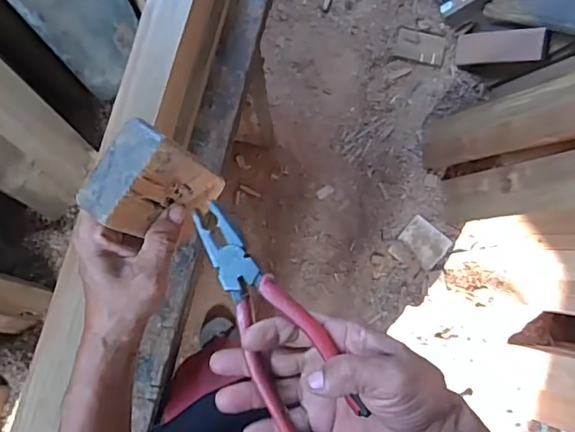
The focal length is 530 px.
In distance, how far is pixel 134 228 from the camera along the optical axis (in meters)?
0.393

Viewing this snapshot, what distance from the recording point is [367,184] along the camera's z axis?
4.772 feet

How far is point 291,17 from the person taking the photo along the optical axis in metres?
1.438

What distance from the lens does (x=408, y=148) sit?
145.7 centimetres

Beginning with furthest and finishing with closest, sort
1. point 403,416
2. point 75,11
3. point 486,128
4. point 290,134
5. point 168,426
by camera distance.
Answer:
point 290,134 > point 486,128 > point 75,11 > point 168,426 > point 403,416

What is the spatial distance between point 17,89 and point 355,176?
843 mm

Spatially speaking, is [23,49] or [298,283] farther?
[298,283]

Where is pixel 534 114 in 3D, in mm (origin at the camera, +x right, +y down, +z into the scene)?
(536, -220, 1175)

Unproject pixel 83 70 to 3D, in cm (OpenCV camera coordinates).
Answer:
(-46.0, -32.7, 119.9)

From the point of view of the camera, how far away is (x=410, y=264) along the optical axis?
55.59 inches

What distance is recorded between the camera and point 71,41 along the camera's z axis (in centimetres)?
112.7

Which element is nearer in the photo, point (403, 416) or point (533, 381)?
point (403, 416)

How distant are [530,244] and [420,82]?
512mm

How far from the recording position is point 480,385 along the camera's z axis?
1371 millimetres

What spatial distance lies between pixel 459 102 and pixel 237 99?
0.852 m

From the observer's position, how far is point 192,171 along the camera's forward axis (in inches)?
16.22

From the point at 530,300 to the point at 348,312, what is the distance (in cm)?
47.4

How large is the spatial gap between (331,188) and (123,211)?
110.6 cm

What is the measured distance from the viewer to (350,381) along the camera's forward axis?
35.6cm

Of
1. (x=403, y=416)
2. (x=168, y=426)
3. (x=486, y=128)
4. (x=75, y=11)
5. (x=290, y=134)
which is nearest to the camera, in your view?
(x=403, y=416)

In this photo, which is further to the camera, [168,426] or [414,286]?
[414,286]

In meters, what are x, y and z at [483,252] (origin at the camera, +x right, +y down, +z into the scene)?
(0.530, 0.098, 1.451)

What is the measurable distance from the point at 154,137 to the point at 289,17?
1182 mm
